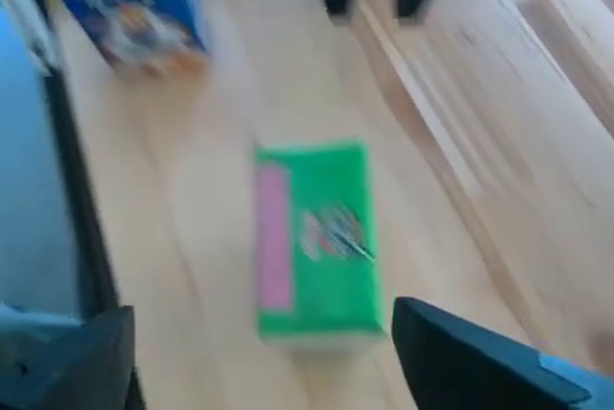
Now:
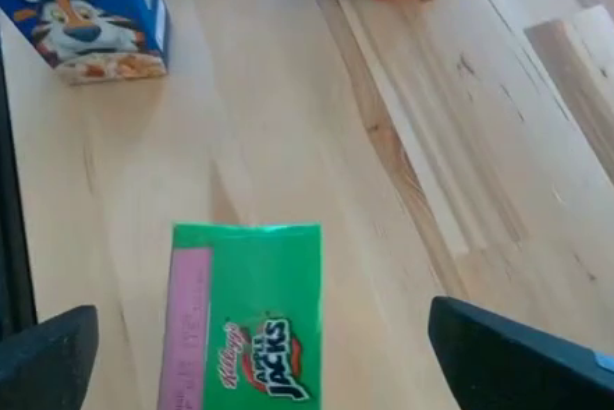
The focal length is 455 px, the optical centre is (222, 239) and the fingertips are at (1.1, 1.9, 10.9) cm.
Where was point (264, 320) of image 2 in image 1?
[332, 209]
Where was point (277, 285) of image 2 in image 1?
[339, 185]
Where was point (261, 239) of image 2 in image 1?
[324, 154]
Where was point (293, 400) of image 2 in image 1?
[360, 262]
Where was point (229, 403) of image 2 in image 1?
[313, 269]
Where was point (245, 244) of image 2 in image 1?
[313, 159]
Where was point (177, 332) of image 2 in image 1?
[269, 226]
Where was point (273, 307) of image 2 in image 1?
[338, 200]
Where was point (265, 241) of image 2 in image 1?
[327, 156]
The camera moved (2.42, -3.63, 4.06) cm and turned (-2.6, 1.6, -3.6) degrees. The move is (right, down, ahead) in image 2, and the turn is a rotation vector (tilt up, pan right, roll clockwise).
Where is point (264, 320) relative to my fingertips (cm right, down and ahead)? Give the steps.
Same point in image 1: (332, 209)
Lens distortion: small
Without the rotation = (332, 209) rotated by (2.6, -1.6, 3.6) degrees = (321, 195)
Shift in y = 195 - 320 = -125 px
Pixels from centre = 195 - 239 = -44 px
Depth = (focal length * move down - pixels from centre * move ahead) / shift = (455 * (-3.63) - (-44) * 4.06) / (-125) = (-1651.65 - (-178.64)) / (-125) = -1473.01 / (-125) = 11.8 cm
Right of the camera = (x - centre x) * depth / focal length = (264 - 222) * 11.8 / 455 = 1.1 cm
Down from the camera = (y - centre y) * depth / focal length = (320 - 239) * 11.8 / 455 = 2.1 cm
From the fingertips = (right, down, depth) - fingertips = (1.1, 2.1, 11.8) - (1.1, 1.9, 10.9) = (0.0, 0.2, 0.9) cm
Is that point where the fingertips would close? maybe
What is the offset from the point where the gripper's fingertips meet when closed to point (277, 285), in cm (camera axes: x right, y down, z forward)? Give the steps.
Same point in image 1: (339, 185)
Lens distortion: small
Without the rotation = (339, 185) rotated by (2.6, -1.6, 3.6) degrees = (330, 171)
Shift in y = 171 - 285 = -114 px
Pixels from centre = 171 - 239 = -68 px
Depth = (focal length * move down - pixels from centre * move ahead) / shift = (455 * (-3.63) - (-68) * 4.06) / (-114) = (-1651.65 - (-276.08)) / (-114) = -1375.57 / (-114) = 12.1 cm
Right of the camera = (x - centre x) * depth / focal length = (277 - 222) * 12.1 / 455 = 1.5 cm
Down from the camera = (y - centre y) * depth / focal length = (285 - 239) * 12.1 / 455 = 1.2 cm
From the fingertips = (right, down, depth) - fingertips = (1.5, 1.2, 12.1) - (1.1, 1.9, 10.9) = (0.4, -0.7, 1.2) cm
Is that point where the fingertips would close? maybe
